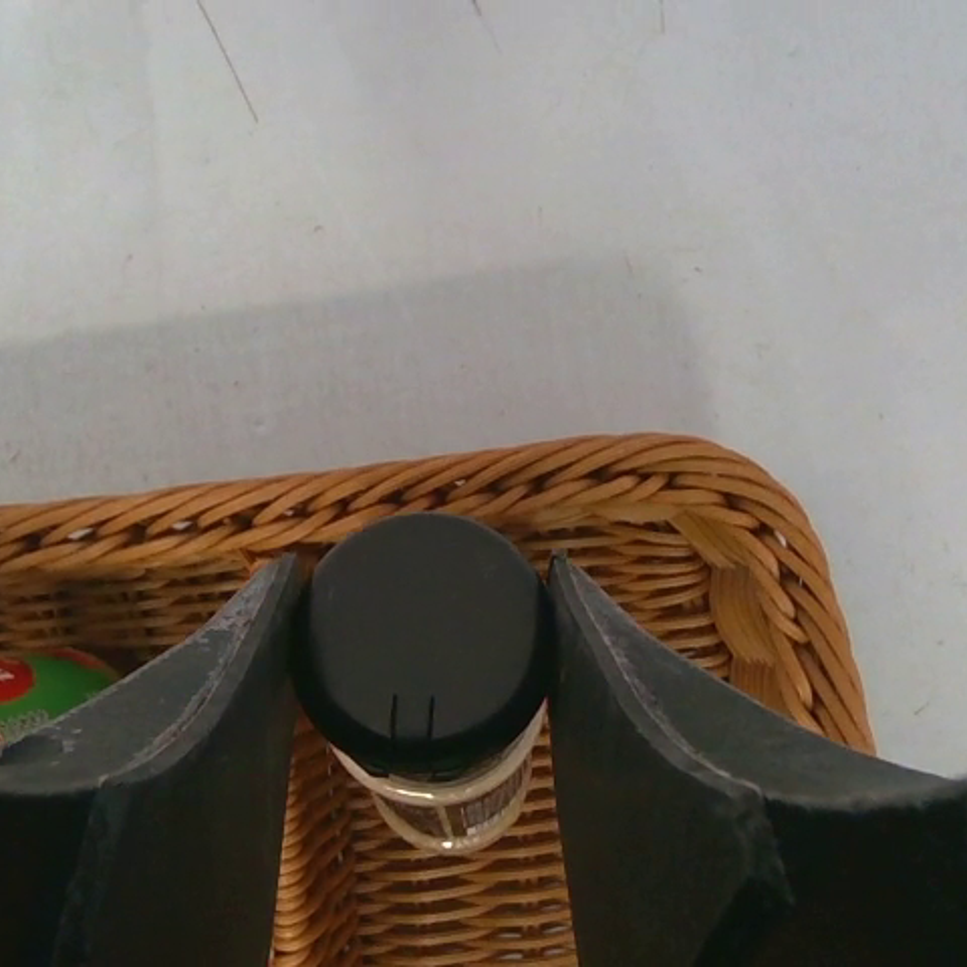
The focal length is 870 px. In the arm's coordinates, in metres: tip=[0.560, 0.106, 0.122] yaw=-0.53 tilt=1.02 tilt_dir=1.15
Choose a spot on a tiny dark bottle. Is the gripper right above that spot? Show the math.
Tiny dark bottle: at (424, 653)
Spot straight below the gripper: (425, 581)
Error right in the image ≈ 0.006 m
Error up in the image ≈ -0.009 m
Image right, in the arm's axes = (cos(yaw), sin(yaw)) = (cos(-0.53), sin(-0.53)) = (0.863, -0.506)
Image up, in the arm's axes = (-sin(yaw), cos(yaw)) = (0.506, 0.863)
Move = error right × image right + error up × image up = 0.006 × (0.863, -0.506) + (-0.009) × (0.506, 0.863) = (0.001, -0.011) m
New position = tip + move = (0.560, 0.106) + (0.001, -0.011) = (0.561, 0.095) m
Length of the move = √(0.001² + (-0.011)²) = 0.011 m
Lined up (within 0.02 m)? 0.011 < 0.02, so yes
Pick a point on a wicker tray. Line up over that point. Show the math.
Wicker tray: at (702, 506)
Spot straight below the gripper: (425, 581)
Error right in the image ≈ 0.052 m
Error up in the image ≈ 0.016 m
Image right, in the arm's axes = (cos(yaw), sin(yaw)) = (cos(-0.53), sin(-0.53)) = (0.863, -0.506)
Image up, in the arm's axes = (-sin(yaw), cos(yaw)) = (0.506, 0.863)
Move = error right × image right + error up × image up = 0.052 × (0.863, -0.506) + 0.016 × (0.506, 0.863) = (0.053, -0.013) m
New position = tip + move = (0.560, 0.106) + (0.053, -0.013) = (0.613, 0.093) m
Length of the move = √(0.053² + (-0.013)²) = 0.055 m
Lined up to begin with (within 0.02 m)? 0.055 ≥ 0.02, so no
